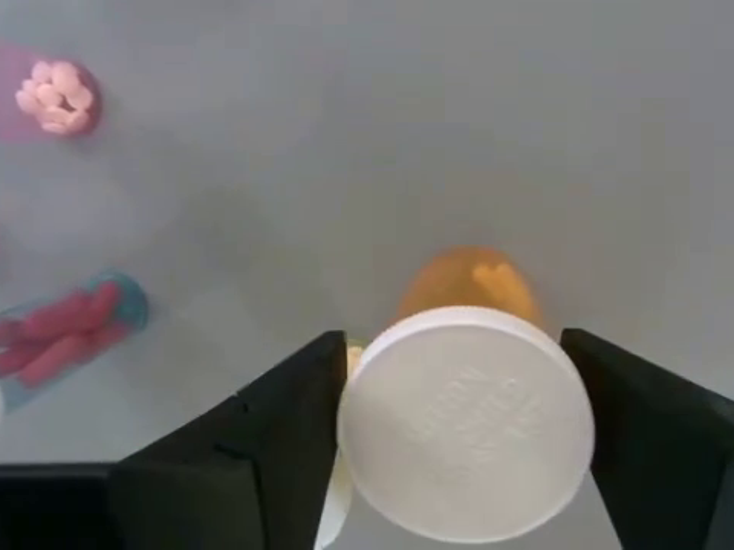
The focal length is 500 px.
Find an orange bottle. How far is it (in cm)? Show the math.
Position in the image: (465, 413)
Opposite edges: (338, 424), (594, 424)
Size in pixels = 594 - 338 = 256 px
Physical size ≈ 4.2 cm
Distance from the camera = focal length * physical size / size in pixels = 500 * 4.2 / 256 = 8.2 cm
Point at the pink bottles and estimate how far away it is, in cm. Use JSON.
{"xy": [37, 100], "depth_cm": 14.1}
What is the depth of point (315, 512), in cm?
8.2
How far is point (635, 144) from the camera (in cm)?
13.3
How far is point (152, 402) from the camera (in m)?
0.17
